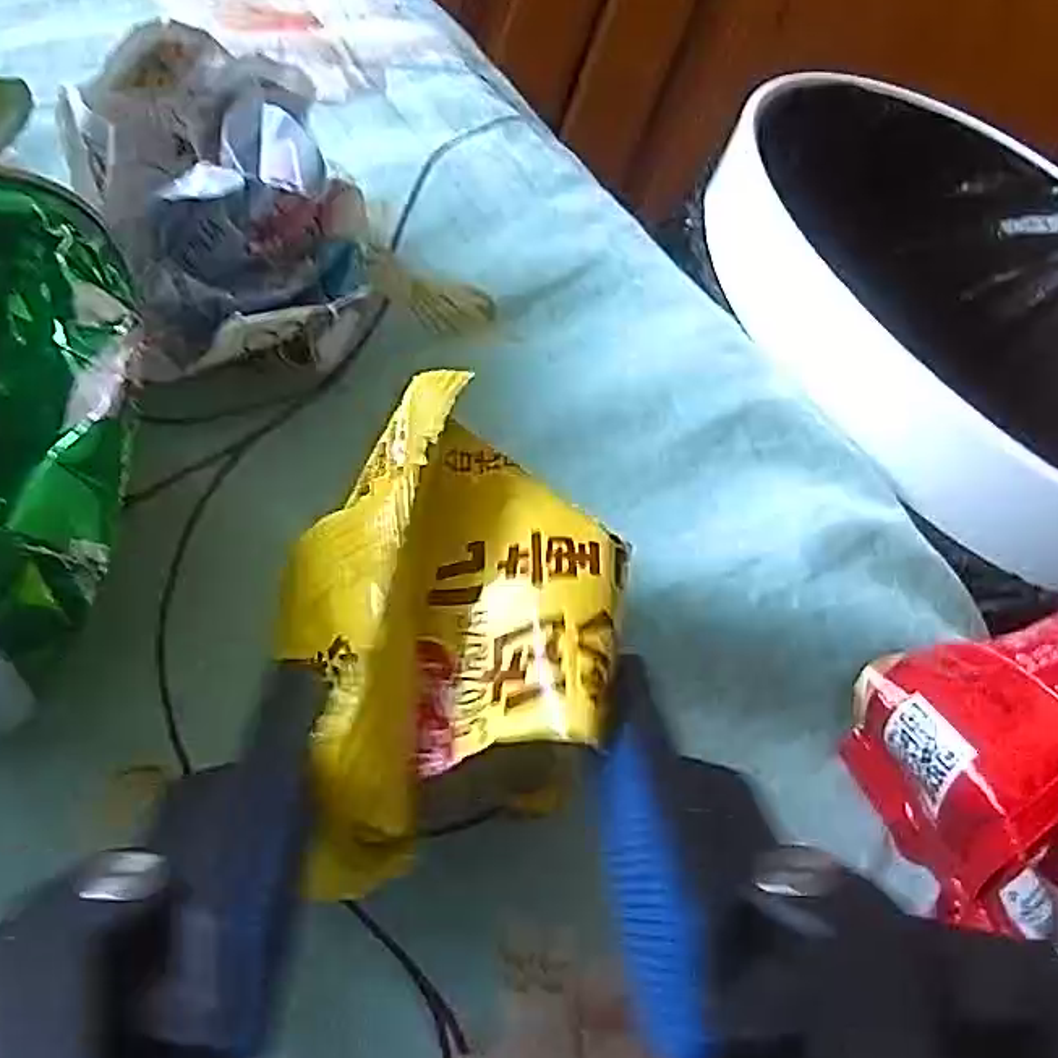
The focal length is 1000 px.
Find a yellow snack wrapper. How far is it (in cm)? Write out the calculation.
Location: (456, 598)
Opposite edges: (278, 623), (614, 658)
Apparent size = √((614 − 278)² + (658 − 623)²) = 338 px
Physical size ≈ 4.0 cm
Depth = focal length × physical size / apparent size = 1000 × 4.0 / 338 = 11.8 cm
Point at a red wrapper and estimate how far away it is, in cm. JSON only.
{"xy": [969, 752], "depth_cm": 13.2}
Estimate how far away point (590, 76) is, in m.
0.728
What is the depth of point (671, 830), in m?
0.083
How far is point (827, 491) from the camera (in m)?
0.195
